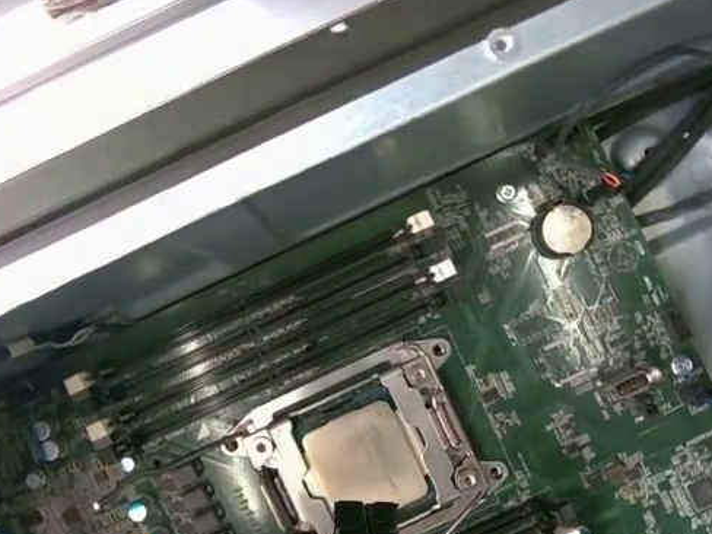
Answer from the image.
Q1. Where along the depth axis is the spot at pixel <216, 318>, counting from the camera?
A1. About 23.5cm

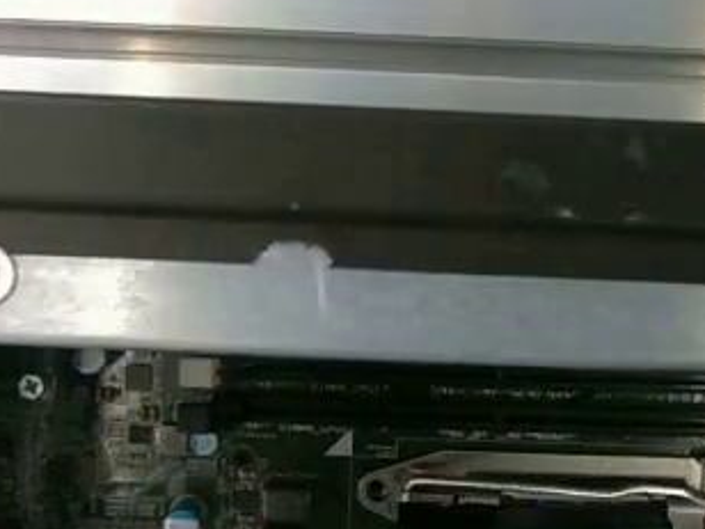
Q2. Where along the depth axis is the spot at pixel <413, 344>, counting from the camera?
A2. About 6.8cm

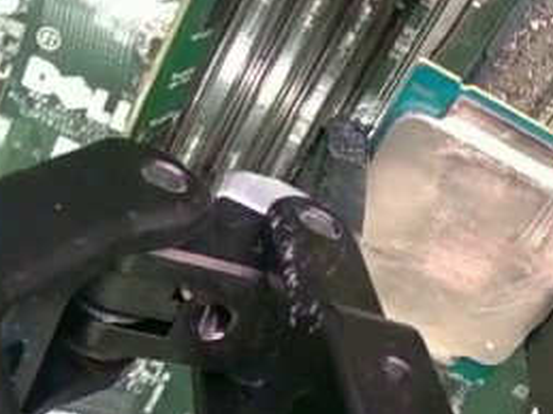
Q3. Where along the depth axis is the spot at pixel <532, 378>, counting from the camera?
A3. About 14.3cm

